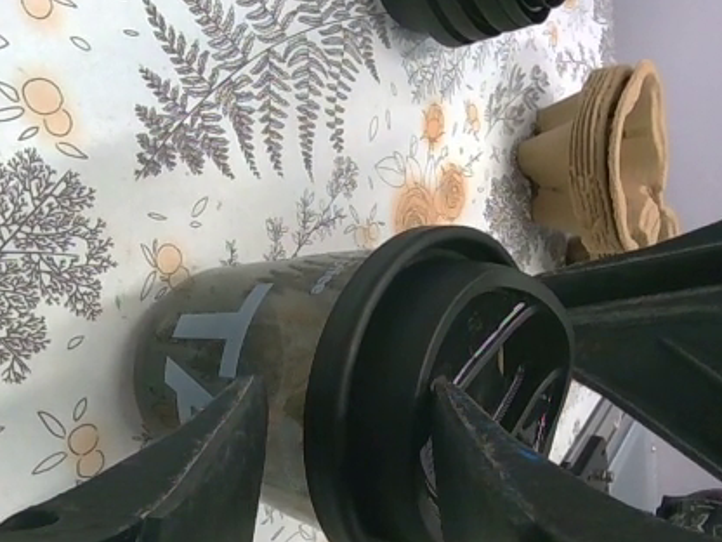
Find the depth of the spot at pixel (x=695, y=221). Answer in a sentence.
In camera coordinates, the spot at pixel (x=695, y=221) has a depth of 664 mm.
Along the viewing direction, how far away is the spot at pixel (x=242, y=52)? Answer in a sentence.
From where the picture was taken, the spot at pixel (x=242, y=52) is about 245 mm away.
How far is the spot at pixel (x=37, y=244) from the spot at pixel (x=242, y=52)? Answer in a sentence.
From the spot at pixel (x=37, y=244) to the spot at pixel (x=242, y=52) it is 104 mm.
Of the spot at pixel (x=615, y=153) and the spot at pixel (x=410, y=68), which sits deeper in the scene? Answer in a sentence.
Seen from the camera, of the spot at pixel (x=615, y=153) and the spot at pixel (x=410, y=68) the further one is the spot at pixel (x=615, y=153).
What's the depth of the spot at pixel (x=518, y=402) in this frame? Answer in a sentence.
The camera sees the spot at pixel (x=518, y=402) at a depth of 171 mm.
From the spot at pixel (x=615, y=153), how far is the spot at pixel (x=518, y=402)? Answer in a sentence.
A string stretched from the spot at pixel (x=615, y=153) to the spot at pixel (x=518, y=402) would measure 258 mm.
